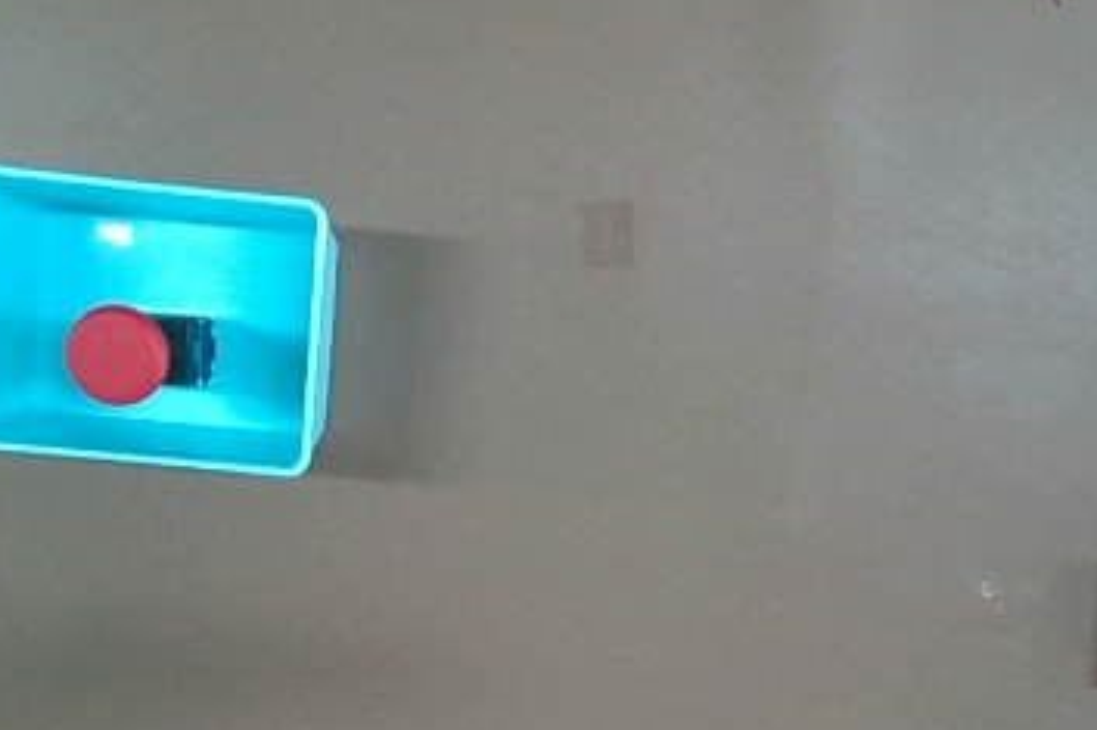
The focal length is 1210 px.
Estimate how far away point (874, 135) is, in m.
0.543
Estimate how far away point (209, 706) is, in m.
0.557
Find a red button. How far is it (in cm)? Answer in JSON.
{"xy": [116, 352], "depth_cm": 45.5}
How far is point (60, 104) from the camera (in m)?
0.518
